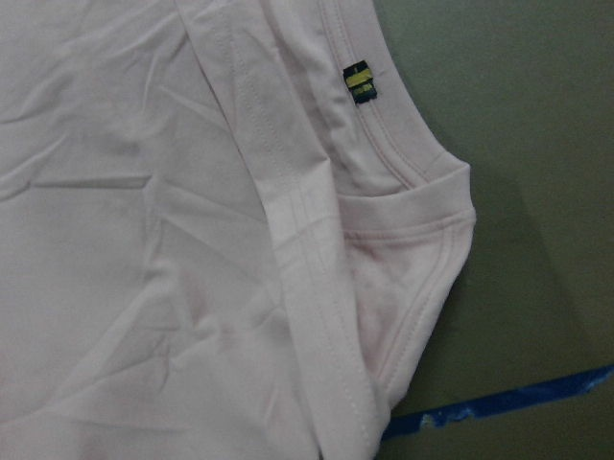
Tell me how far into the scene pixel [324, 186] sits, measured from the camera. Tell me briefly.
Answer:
The photo places pixel [324, 186] at a depth of 21.0 cm.
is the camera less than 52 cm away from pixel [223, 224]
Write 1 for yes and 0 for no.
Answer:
1
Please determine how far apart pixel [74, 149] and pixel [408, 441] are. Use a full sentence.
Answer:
The direct distance between pixel [74, 149] and pixel [408, 441] works out to 22.3 cm.
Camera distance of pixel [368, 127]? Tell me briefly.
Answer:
From the lens, pixel [368, 127] is about 20.7 cm away.
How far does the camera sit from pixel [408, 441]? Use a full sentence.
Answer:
The estimated depth of pixel [408, 441] from the camera is 21.1 cm.
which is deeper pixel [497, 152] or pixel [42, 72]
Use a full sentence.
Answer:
Of pixel [497, 152] and pixel [42, 72], the more distant from the viewpoint is pixel [42, 72].
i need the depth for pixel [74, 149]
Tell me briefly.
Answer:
The distance from the camera to pixel [74, 149] is 23.1 cm.
